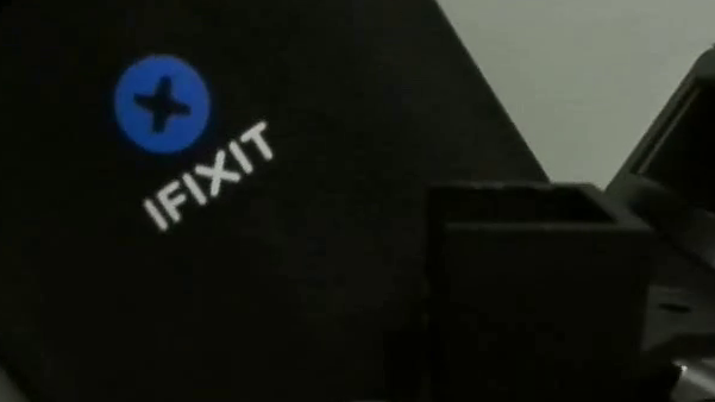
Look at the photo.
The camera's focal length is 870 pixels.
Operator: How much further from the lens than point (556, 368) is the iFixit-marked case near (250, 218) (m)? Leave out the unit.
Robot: 0.065
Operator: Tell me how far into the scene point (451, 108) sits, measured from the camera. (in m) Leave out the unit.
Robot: 0.201
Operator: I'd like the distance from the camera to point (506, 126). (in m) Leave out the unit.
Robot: 0.208
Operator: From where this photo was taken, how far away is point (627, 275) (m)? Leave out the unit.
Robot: 0.133
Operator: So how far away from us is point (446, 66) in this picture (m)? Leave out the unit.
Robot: 0.200
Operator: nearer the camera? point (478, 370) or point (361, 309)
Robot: point (478, 370)
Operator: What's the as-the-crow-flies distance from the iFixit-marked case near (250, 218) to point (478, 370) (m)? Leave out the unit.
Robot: 0.081
